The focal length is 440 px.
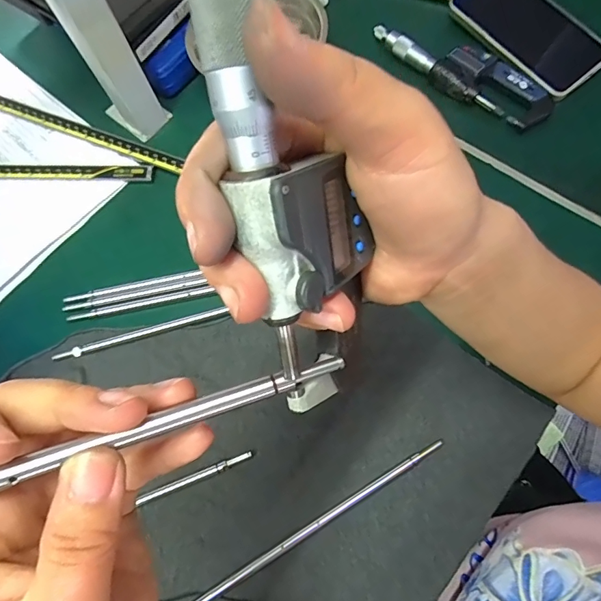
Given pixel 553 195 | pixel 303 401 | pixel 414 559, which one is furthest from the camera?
pixel 553 195

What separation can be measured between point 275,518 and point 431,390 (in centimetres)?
15.2

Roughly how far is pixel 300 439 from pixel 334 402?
0.039 metres

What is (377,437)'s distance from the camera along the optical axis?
34.1 centimetres

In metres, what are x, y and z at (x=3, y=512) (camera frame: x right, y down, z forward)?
(-0.091, 0.066, 0.140)

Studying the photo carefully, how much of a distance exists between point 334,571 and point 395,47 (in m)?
0.462

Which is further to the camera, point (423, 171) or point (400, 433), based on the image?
point (400, 433)

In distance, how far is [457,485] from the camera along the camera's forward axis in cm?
32.1

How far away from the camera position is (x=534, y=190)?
0.391m

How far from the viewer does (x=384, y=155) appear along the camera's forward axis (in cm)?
12.5

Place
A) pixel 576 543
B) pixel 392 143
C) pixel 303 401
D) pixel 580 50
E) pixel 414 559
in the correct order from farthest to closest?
pixel 580 50
pixel 414 559
pixel 576 543
pixel 303 401
pixel 392 143

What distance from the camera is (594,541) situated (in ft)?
0.682

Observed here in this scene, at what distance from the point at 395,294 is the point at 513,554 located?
7.00 inches

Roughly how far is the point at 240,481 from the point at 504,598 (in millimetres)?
189

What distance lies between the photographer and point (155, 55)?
42.7 cm

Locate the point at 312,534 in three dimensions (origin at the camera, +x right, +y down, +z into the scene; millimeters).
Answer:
(9, 169, 316)

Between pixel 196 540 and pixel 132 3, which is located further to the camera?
pixel 132 3

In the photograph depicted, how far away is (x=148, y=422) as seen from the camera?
0.144m

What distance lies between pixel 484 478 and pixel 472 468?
10 millimetres

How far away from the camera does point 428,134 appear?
124mm

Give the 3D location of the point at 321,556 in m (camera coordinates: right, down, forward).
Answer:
(0.016, 0.184, 0.313)

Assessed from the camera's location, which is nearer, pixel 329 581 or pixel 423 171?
pixel 423 171

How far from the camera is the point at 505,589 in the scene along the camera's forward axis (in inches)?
8.85
